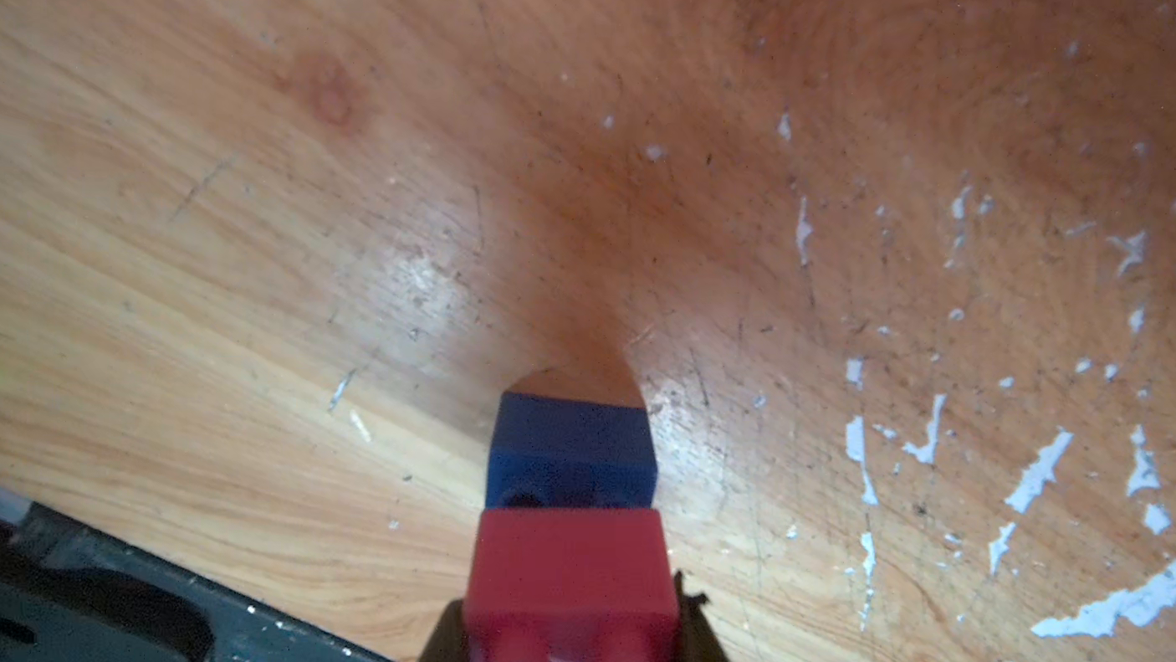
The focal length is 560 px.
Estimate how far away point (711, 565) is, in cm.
13.5
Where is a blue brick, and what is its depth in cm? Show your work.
Pixel: (569, 451)
Endpoints: (491, 449), (655, 460)
Size in the image = √((655 − 491)² + (460 − 449)²) = 164 px
True size ≈ 3.0 cm
Distance from the camera = focal length × true size ÷ size in the image = 560 × 3.0 ÷ 164 = 10.2 cm
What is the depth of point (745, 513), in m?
0.129
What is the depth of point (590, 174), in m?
0.103
